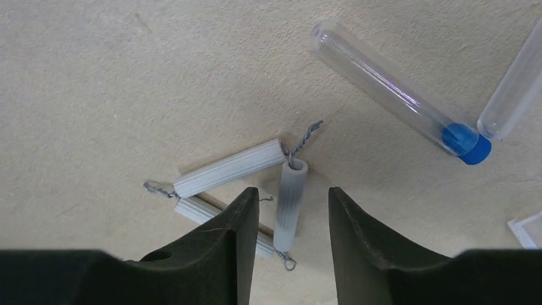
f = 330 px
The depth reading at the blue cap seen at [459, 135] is 12.9 cm.
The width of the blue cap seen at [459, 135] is 1.2 cm.
